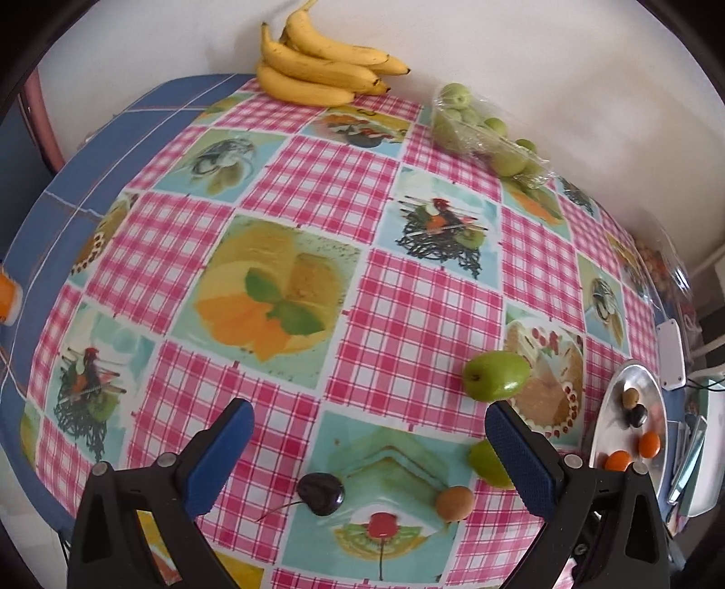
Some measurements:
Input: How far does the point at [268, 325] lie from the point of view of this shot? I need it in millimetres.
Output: 182 mm
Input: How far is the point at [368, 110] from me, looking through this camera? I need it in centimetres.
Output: 31.1 cm
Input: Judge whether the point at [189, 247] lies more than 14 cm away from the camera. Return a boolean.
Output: true
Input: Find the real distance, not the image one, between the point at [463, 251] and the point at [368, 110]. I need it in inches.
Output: 10.2 in
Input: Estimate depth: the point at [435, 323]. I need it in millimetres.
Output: 206 mm
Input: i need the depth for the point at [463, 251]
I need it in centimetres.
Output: 23.8 cm
